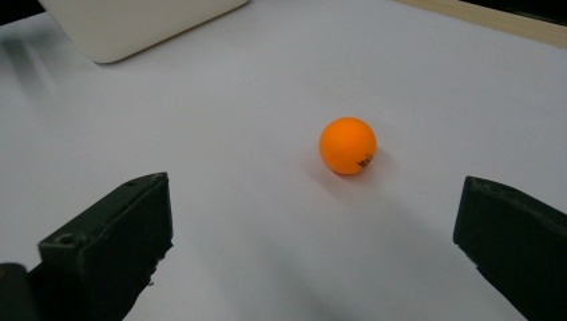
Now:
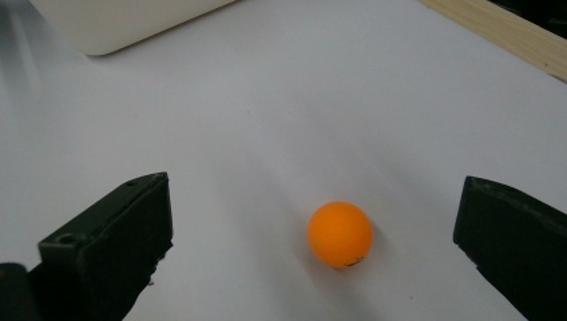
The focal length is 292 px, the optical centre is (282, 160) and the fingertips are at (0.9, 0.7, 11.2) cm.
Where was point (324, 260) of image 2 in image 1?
[334, 167]
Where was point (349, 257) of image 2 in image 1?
[358, 153]
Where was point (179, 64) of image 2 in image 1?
[182, 61]
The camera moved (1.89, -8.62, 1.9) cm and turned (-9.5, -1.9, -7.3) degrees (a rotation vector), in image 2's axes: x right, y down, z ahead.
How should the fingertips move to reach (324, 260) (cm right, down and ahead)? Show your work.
Same point in image 1: (334, 167)
Lens distortion: small
Corrected for the turn = (334, 167) rotated by (9.5, 1.9, 7.3) degrees = (346, 126)
Disparity in y = 126 − 260 = -134 px
Pixels from centre = 126 − 160 = -34 px
Depth = (focal length × move down − pixels from centre × move ahead) / disparity = (292 × (-8.62) − (-34) × 1.9) / (-134) = (-2517.04 − (-64.6)) / (-134) = -2452.44 / (-134) = 18.3 cm
Right of the camera = (x − centre x) × depth / focal length = (324 − 282) × 18.3 / 292 = 2.6 cm
Down from the camera = (y − centre y) × depth / focal length = (260 − 160) × 18.3 / 292 = 6.3 cm
From the fingertips = (right, down, depth) − fingertips = (2.6, 6.3, 18.3) − (0.9, 0.7, 11.2) = (1.7, 5.6, 7.1) cm
Between the fingers? no
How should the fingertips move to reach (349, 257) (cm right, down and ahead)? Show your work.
Same point in image 1: (358, 153)
Lens distortion: small
Corrected for the turn = (358, 153) rotated by (9.5, 1.9, 7.3) degrees = (373, 114)
Disparity in y = 114 − 257 = -143 px
Pixels from centre = 114 − 160 = -46 px
Depth = (focal length × move down − pixels from centre × move ahead) / disparity = (292 × (-8.62) − (-46) × 1.9) / (-143) = (-2517.04 − (-87.4)) / (-143) = -2429.64 / (-143) = 17.0 cm
Right of the camera = (x − centre x) × depth / focal length = (349 − 282) × 17.0 / 292 = 3.9 cm
Down from the camera = (y − centre y) × depth / focal length = (257 − 160) × 17.0 / 292 = 5.6 cm
From the fingertips = (right, down, depth) − fingertips = (3.9, 5.6, 17.0) − (0.9, 0.7, 11.2) = (3.0, 4.9, 5.8) cm
Between the fingers? no
